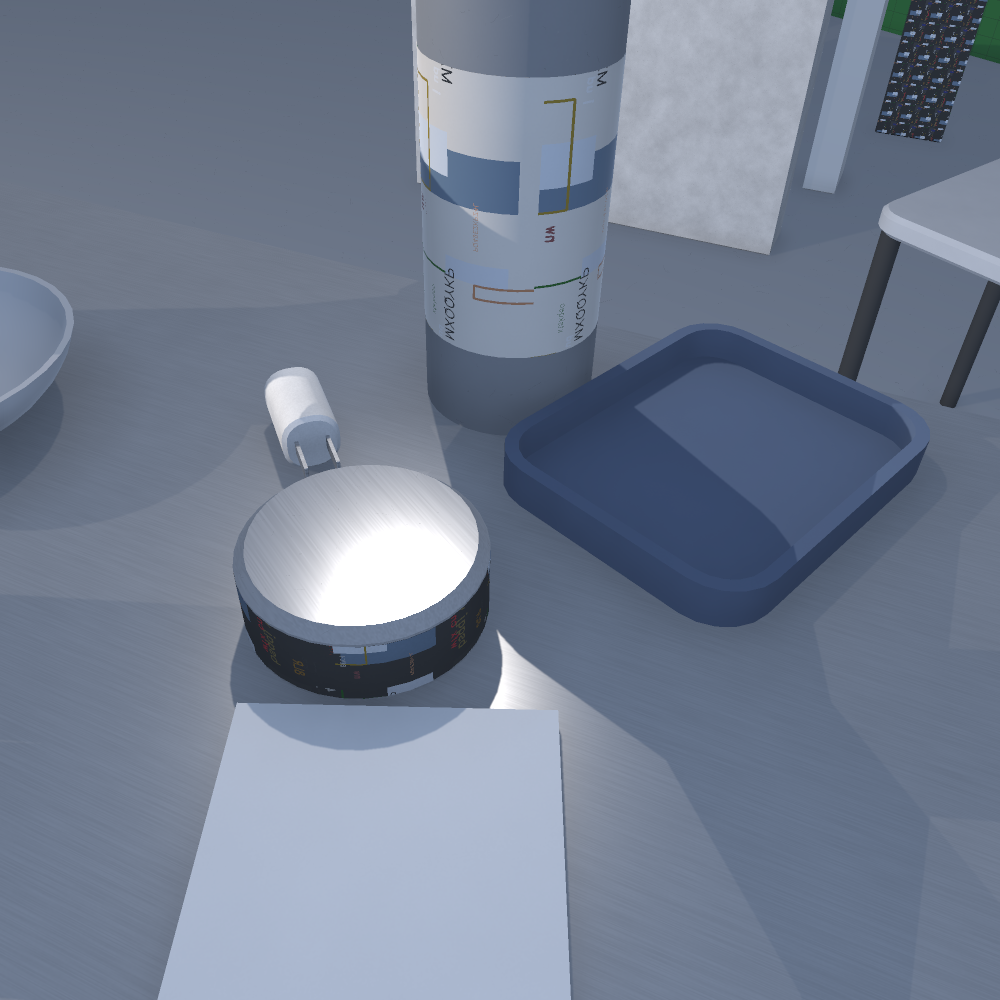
The depth at the tray seen at (x=714, y=468) is 40 cm.
From the lens, the can seen at (x=364, y=581) is about 30 cm away.
The plug seen at (x=302, y=418) has a depth from the camera of 38 cm.
